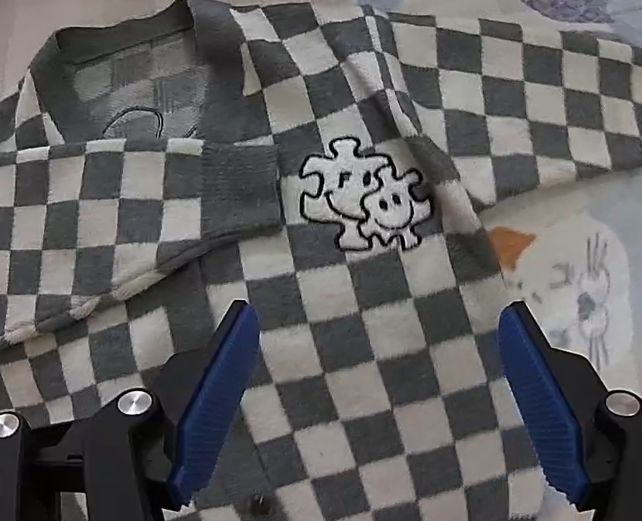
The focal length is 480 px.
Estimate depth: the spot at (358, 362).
about 41.5cm
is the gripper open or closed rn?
open
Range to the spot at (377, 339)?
about 41.6cm
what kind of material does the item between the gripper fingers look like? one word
knit
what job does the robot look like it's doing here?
folding a garment
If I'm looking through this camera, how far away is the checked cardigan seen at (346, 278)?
about 42.3cm
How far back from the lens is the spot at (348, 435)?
about 41.0cm
